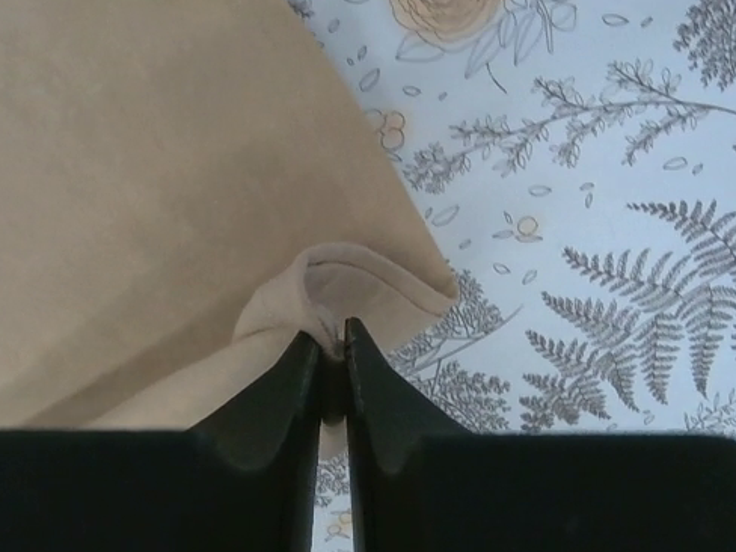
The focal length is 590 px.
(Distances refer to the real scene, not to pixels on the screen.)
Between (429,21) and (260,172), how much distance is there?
77 mm

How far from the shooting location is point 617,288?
242 mm

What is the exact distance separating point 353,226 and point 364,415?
0.449 ft

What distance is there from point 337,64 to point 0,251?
0.141 meters

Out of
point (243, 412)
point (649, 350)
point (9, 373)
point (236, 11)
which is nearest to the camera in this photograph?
point (243, 412)

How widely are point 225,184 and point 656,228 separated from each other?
6.50 inches

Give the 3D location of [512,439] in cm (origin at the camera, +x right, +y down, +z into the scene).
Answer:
(0.8, 0.9, 3.5)

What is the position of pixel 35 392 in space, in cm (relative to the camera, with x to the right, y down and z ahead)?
(-13.6, 4.8, 23.5)

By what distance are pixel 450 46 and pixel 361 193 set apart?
59 millimetres

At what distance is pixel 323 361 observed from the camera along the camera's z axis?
0.118 metres

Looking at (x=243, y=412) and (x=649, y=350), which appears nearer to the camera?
(x=243, y=412)

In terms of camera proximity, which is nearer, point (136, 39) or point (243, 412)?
point (243, 412)

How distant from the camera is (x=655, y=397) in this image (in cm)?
26.6

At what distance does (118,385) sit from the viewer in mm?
237

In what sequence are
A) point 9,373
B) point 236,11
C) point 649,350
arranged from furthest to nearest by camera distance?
point 649,350 → point 9,373 → point 236,11

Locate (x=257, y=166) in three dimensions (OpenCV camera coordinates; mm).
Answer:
(-39, -39, 207)

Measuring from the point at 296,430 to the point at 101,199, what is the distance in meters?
0.160

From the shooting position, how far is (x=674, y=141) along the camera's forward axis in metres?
0.220

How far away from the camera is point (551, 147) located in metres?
0.216

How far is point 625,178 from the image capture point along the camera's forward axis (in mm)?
224

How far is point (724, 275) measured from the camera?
24.5cm

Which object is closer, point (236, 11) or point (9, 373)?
point (236, 11)

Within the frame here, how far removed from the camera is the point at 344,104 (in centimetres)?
20.2
